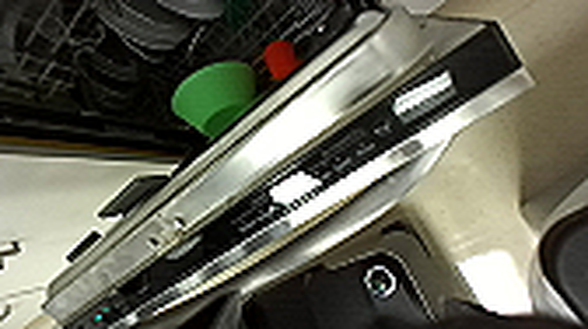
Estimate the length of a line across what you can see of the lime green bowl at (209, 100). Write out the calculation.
Actual size ≈ 17.0 cm
Edge pixels: (189, 121), (246, 64)
Size in the image = sqrt((246 - 189)^2 + (121 - 64)^2) = 81 px
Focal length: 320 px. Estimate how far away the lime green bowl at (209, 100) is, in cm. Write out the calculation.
Distance from the camera = focal length * actual size / size in the image = 320 * 17.0 / 81 = 67.2 cm
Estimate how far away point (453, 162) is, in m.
0.805
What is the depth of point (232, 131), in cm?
29.1
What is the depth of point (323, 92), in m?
0.244
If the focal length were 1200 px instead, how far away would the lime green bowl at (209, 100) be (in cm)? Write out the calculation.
Distance from the camera = focal length * actual size / size in the image = 1200 * 17.0 / 81 = 251.9 cm
